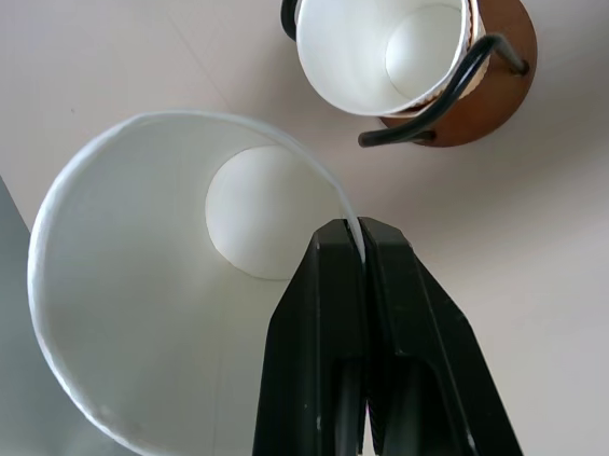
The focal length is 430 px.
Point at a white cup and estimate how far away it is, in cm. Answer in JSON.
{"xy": [384, 18], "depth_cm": 24.6}
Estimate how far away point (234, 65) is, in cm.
34.4
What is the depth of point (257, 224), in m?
0.150
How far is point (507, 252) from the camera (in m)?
0.265
